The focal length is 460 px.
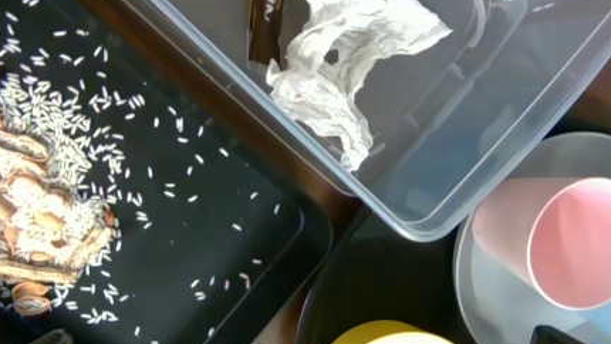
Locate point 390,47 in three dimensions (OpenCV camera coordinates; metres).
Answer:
(0.054, -0.079, 0.299)

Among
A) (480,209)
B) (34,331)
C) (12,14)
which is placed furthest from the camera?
(480,209)

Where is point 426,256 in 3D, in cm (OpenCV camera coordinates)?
(8.9, 6.2, 33.6)

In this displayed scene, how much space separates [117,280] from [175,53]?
0.489 ft

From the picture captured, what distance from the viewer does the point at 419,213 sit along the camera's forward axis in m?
0.235

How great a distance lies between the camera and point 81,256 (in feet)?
0.940

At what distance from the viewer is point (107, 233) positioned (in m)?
0.289

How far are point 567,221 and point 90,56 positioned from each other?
30.3cm

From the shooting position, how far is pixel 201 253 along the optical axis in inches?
11.95

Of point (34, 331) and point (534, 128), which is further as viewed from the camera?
point (34, 331)

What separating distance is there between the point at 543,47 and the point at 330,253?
0.182 m

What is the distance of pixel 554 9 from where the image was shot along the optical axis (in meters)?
0.284

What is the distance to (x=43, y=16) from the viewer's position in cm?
26.9

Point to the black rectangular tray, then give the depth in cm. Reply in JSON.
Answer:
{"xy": [265, 253], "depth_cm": 31.3}

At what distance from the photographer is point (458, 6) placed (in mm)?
318

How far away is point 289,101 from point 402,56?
0.103 m

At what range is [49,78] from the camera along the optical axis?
0.273 m

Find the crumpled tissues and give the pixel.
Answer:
[348, 39]
